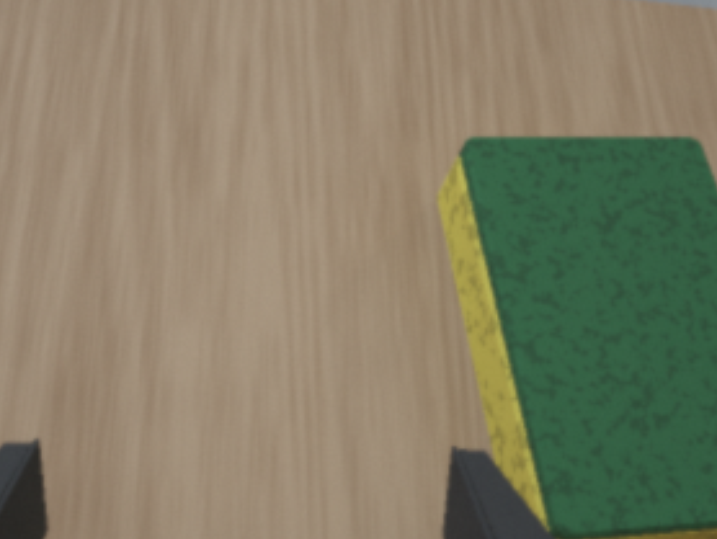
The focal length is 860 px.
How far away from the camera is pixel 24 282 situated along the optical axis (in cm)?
22.4

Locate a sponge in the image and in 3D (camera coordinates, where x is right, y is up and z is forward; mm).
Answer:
(625, 346), at (66, -20, 220)

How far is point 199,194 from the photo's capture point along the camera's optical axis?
25.0 cm

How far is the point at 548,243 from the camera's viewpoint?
23.2 cm

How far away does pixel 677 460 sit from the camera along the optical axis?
0.679ft

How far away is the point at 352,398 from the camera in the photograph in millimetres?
227

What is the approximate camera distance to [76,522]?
0.20m

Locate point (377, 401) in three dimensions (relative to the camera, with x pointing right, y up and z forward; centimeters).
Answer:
(0.5, -3.5, 22.8)

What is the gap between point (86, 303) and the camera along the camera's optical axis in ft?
0.74

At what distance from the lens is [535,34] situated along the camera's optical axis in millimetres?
312
